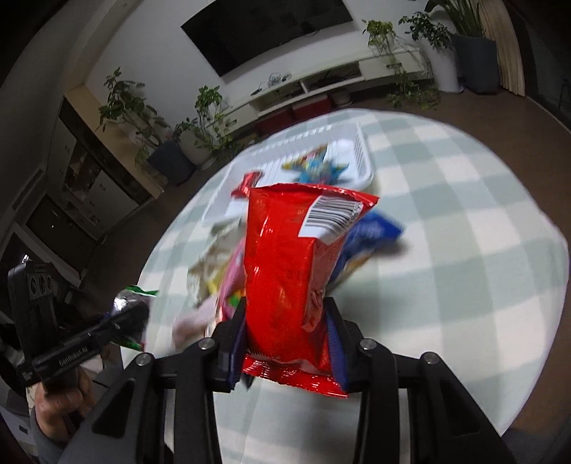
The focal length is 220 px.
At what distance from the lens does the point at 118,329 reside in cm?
16.0

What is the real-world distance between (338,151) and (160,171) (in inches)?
98.70

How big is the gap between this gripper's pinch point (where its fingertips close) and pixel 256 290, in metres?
0.042

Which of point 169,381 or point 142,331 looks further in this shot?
point 142,331

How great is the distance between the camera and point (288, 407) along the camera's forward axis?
14.7 cm

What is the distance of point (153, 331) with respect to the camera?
28.4 cm

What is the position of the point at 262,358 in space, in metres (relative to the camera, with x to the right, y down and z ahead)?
(-0.011, 0.054, 0.097)

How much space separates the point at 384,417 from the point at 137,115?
114.70 inches

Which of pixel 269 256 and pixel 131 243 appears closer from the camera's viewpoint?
pixel 269 256

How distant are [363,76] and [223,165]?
1467mm

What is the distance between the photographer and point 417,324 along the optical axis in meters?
0.141

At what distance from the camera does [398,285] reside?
168mm

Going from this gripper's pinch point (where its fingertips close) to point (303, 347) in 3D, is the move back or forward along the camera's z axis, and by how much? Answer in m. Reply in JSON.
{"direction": "back", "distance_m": 0.042}

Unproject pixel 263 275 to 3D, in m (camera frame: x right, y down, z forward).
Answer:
(-0.010, 0.012, 0.094)

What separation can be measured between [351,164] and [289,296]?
0.865 feet

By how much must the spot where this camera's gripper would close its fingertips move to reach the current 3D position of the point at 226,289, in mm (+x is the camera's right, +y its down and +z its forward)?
(-62, 6, 86)

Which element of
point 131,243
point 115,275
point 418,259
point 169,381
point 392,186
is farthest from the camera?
point 131,243

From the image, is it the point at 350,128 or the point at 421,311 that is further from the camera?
the point at 350,128

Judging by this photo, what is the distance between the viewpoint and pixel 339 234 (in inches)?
3.63

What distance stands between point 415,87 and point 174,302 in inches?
75.60

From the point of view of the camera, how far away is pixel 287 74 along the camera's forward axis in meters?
1.536

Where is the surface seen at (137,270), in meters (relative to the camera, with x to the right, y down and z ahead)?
(-1.338, 0.204, 1.631)

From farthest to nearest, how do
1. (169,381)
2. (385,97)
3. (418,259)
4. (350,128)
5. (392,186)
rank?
(385,97) > (350,128) > (392,186) > (418,259) > (169,381)

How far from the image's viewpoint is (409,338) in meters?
0.139

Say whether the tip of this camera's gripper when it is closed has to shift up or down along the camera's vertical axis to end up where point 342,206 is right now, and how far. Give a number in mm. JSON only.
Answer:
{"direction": "up", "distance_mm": 55}

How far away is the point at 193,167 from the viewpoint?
227.9cm

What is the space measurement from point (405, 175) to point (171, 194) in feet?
8.693
